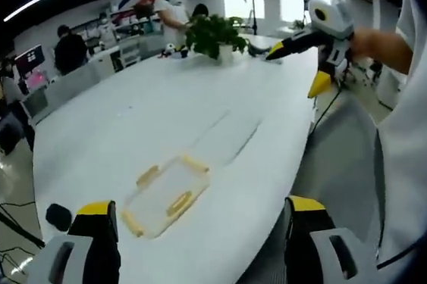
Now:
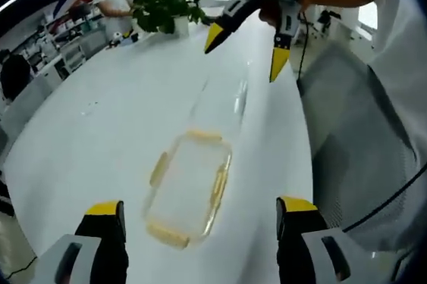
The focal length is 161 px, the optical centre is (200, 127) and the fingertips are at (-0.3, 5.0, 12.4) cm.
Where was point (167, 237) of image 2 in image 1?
[130, 224]
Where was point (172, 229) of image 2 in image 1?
[135, 220]
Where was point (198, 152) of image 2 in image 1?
[183, 175]
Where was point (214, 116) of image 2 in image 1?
[212, 149]
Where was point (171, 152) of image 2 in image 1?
[163, 167]
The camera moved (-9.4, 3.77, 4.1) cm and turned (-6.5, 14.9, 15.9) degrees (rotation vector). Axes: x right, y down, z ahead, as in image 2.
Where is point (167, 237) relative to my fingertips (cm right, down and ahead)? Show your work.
In image 1: (130, 224)
Lens distortion: too large to triangulate
Depth ≈ 19.2 cm
Right of the camera ≈ -4.8 cm
Down from the camera ≈ 16.2 cm
Offset = (right, down, depth) - fingertips = (-4.8, 16.2, 19.2) - (-0.3, 5.0, 12.4) = (-4.5, 11.2, 6.8) cm
If I closed now, would that point be between the fingertips? no
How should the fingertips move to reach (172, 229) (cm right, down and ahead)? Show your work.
In image 1: (135, 220)
Lens distortion: too large to triangulate
Depth ≈ 20.0 cm
Right of the camera ≈ -4.1 cm
Down from the camera ≈ 15.0 cm
Offset = (right, down, depth) - fingertips = (-4.1, 15.0, 20.0) - (-0.3, 5.0, 12.4) = (-3.8, 10.0, 7.6) cm
If I closed now, would that point be between the fingertips? no
